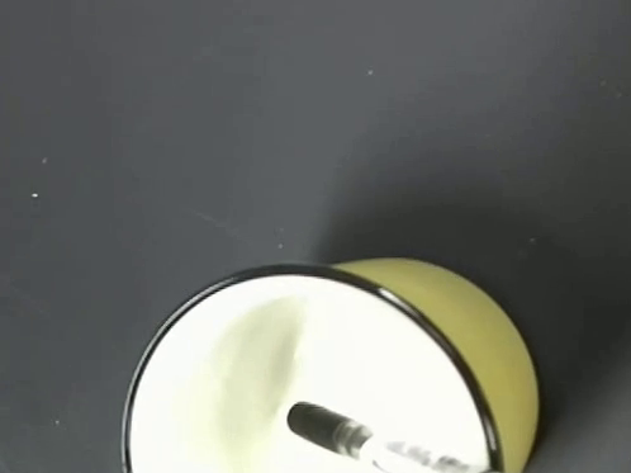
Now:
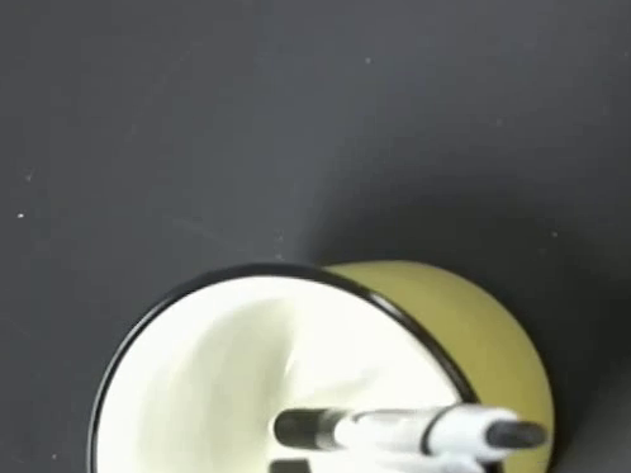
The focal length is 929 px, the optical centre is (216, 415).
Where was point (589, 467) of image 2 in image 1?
[572, 449]
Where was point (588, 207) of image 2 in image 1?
[576, 215]
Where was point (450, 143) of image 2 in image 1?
[453, 149]
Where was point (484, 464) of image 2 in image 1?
moved
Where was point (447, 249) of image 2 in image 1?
[445, 246]
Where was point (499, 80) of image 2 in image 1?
[502, 93]
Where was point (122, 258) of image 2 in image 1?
[134, 237]
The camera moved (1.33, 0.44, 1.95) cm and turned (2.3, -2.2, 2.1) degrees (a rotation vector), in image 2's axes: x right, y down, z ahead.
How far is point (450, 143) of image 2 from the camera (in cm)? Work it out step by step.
Match in image 1: (453, 149)
Lens distortion: small
With the camera's turn undone = (453, 149) rotated by (-2.3, 2.2, -2.1) degrees = (479, 177)
Disparity in y = 177 - 143 = 34 px
Pixels from centre = 177 - 415 = -238 px
Depth = (focal length * move down - pixels from centre * move ahead) / disparity = (929 * 0.44 - (-238) * 1.95) / 34 = (408.76 - (-464.1)) / 34 = 872.86 / 34 = 25.7 cm
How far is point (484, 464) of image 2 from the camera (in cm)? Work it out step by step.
Match in image 1: it moved, so can't triangulate
Depth by eye ≈ 16.4 cm
